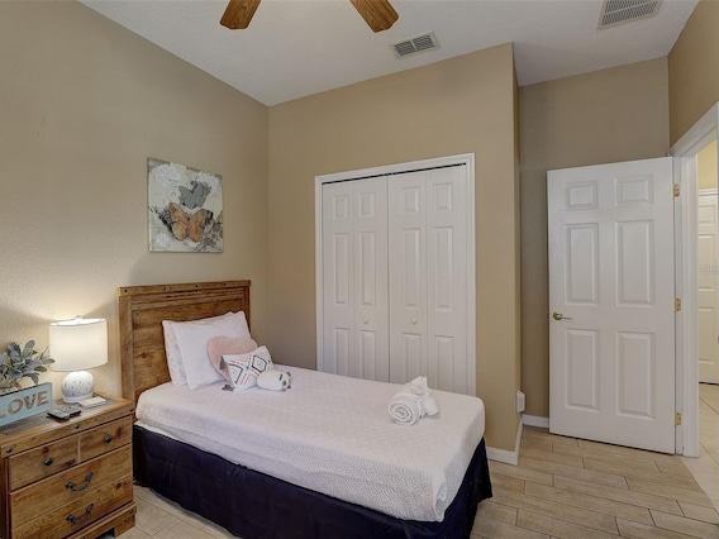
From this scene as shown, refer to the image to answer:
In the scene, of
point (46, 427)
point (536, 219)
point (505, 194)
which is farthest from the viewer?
point (536, 219)

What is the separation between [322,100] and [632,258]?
286 centimetres

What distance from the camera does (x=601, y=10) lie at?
2381 millimetres

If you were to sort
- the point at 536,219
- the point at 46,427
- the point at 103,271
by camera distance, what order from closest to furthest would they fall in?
1. the point at 46,427
2. the point at 103,271
3. the point at 536,219

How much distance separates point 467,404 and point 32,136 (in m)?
2.82

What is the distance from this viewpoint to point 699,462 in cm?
272

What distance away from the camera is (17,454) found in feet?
4.99

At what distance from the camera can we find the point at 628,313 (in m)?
2.97

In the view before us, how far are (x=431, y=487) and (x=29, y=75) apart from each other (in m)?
2.82

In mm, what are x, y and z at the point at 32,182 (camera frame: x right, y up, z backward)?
(-1760, 465, -1935)

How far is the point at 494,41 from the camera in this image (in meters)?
2.66

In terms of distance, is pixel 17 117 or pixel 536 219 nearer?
pixel 17 117

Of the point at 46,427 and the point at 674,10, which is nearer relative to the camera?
the point at 46,427

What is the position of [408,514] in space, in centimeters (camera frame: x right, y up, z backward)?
(19, -98, -150)

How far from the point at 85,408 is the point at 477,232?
105 inches

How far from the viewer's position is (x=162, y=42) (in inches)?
101

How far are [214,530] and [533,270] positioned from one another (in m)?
3.03

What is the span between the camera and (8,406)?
66.1 inches

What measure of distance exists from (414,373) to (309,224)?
161 cm

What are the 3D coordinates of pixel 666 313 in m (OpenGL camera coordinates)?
(2.26, -0.32, -2.86)

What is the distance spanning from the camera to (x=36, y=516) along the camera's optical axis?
62.4 inches

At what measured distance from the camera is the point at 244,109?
336 cm
